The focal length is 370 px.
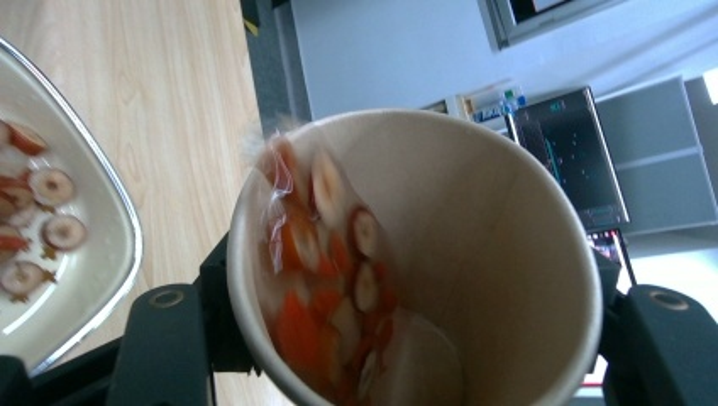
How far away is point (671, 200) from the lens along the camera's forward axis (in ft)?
5.73

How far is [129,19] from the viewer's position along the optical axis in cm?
35.9

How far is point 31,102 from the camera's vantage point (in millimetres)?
165

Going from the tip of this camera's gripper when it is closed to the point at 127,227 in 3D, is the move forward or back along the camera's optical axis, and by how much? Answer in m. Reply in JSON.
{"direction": "forward", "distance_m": 0.071}

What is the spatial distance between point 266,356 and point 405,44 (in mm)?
1579

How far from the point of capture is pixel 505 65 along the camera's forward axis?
1.34 metres

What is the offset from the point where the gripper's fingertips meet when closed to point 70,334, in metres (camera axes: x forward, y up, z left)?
(0.039, -0.048, 0.128)

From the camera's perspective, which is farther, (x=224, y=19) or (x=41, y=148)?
(x=224, y=19)

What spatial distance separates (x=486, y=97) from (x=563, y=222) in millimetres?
1491

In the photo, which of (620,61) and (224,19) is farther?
(620,61)

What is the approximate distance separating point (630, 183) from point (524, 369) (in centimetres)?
217.4

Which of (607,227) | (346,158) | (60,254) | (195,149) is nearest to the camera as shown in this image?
(346,158)

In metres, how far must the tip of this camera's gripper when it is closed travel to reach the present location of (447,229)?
0.02

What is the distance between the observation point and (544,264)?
0.274ft

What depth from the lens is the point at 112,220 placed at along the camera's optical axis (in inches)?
7.20

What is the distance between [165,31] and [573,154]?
1.68 metres

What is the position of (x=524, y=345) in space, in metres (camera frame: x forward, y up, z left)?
(0.084, -0.033, -0.038)

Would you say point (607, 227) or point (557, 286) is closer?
point (557, 286)

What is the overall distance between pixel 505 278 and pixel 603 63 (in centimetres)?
166.5

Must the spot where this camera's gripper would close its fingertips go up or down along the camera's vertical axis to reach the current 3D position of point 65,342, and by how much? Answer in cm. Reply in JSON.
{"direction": "down", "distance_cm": 5.0}

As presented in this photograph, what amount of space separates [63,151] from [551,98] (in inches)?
71.75

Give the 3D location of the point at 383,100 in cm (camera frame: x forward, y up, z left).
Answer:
(153.3, 42.6, -10.7)

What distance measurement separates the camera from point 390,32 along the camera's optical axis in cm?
150.2

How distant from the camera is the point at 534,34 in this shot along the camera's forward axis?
50.81 inches

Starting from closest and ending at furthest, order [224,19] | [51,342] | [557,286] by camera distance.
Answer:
1. [557,286]
2. [51,342]
3. [224,19]

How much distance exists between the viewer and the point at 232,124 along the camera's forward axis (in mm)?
453

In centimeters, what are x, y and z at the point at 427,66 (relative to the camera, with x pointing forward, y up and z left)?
(144.7, 53.7, -27.5)
